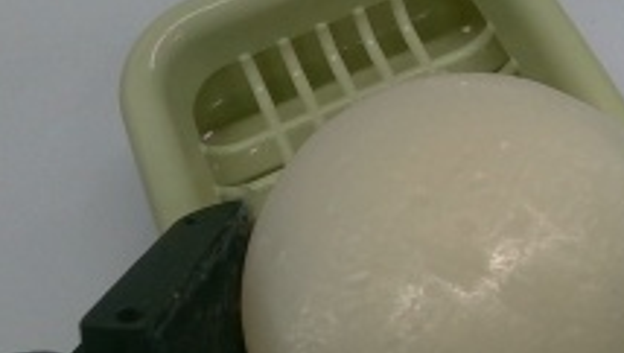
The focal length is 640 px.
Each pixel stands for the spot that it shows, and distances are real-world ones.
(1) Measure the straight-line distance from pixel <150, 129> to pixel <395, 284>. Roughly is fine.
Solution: 0.07 metres.
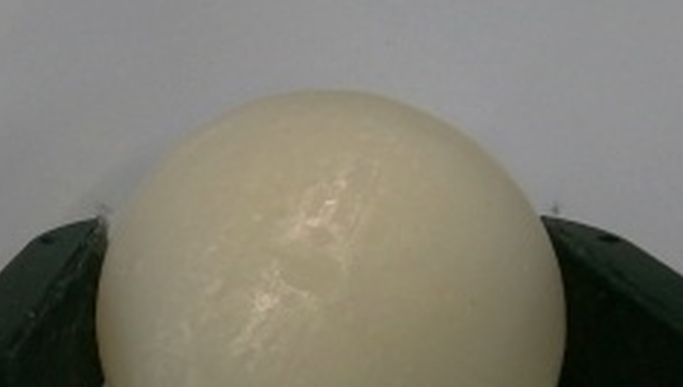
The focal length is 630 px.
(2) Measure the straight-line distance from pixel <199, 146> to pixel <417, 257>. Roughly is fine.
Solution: 0.03 metres.
